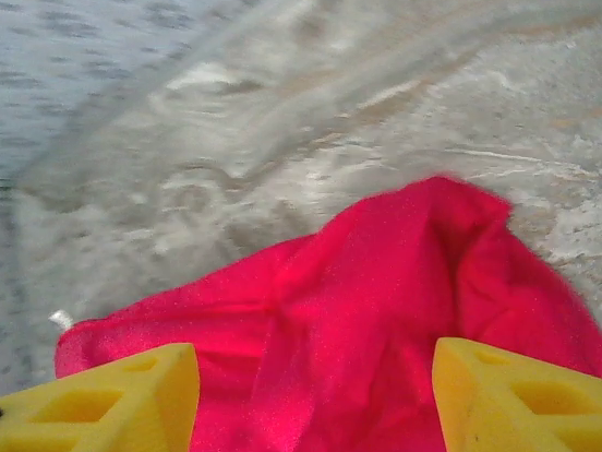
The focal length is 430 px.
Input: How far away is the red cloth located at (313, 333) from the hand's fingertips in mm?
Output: 201 mm
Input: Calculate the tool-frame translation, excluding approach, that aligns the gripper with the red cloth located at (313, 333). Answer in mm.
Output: 1 mm to the right; 132 mm down
